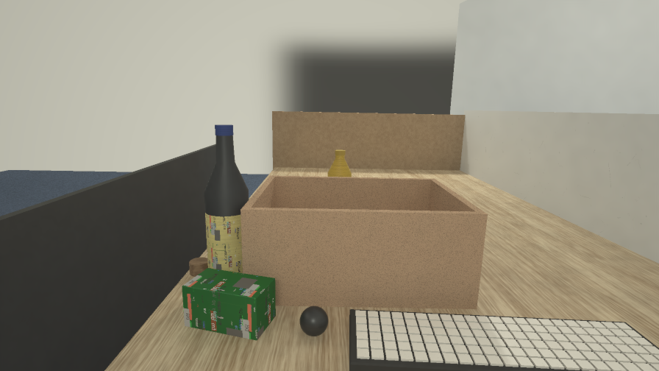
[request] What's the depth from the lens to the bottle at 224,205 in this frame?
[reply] 24.1 inches.
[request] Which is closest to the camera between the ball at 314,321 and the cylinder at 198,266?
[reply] The ball.
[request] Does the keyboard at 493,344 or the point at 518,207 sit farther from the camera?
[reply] The point at 518,207.
